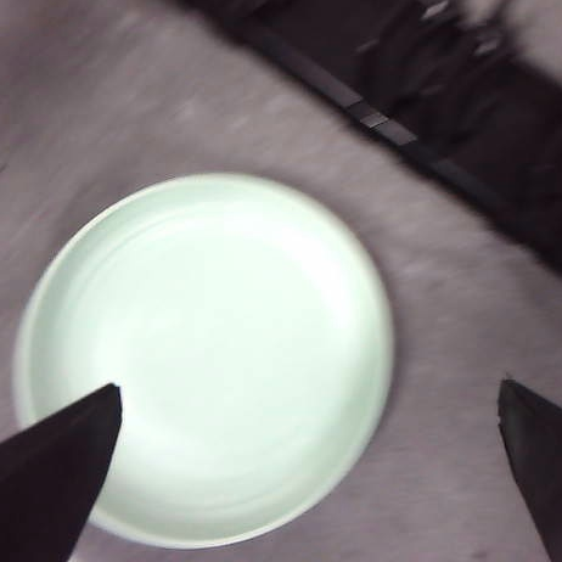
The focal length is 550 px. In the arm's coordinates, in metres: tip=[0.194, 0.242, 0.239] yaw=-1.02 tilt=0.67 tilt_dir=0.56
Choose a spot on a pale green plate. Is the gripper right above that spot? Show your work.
Pale green plate: at (217, 294)
Where the gripper would land: (309, 424)
Error right in the picture ≈ -0.060 m
Error up in the picture ≈ 0.078 m
Picture right, in the arm's axes = (cos(yaw), sin(yaw)) = (cos(-1.02), sin(-1.02)) = (0.523, -0.852)
Picture up, in the arm's axes = (-sin(yaw), cos(yaw)) = (0.852, 0.523)
Move = error right × picture right + error up × picture up = -0.060 × (0.523, -0.852) + 0.078 × (0.852, 0.523) = (0.035, 0.092) m
New position = tip + move = (0.194, 0.242) + (0.035, 0.092) = (0.229, 0.334) m
Distance to move = √(0.035² + 0.092²) = 0.098 m
Lined up (within 0.02 m)? 0.098 ≥ 0.02, so no
